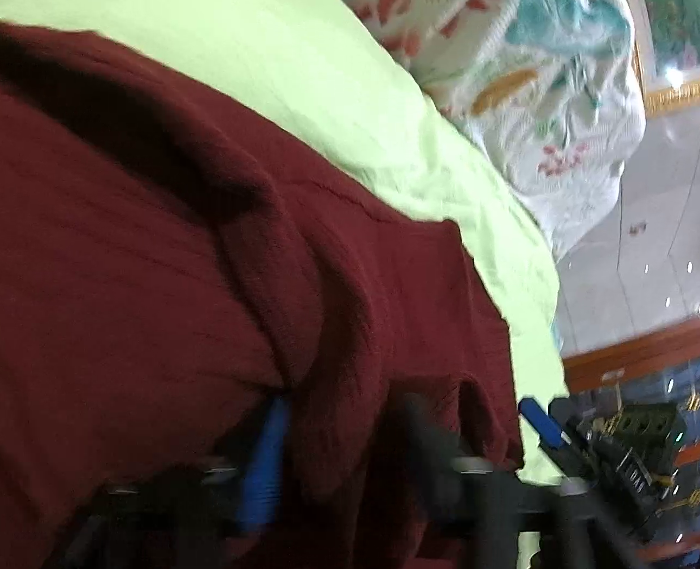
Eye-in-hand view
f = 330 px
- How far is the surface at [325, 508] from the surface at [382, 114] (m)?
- roughly 0.29 metres
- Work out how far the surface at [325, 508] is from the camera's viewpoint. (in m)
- roughly 0.10 metres
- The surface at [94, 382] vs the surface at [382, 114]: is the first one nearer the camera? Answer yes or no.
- yes
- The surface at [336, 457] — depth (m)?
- roughly 0.10 metres
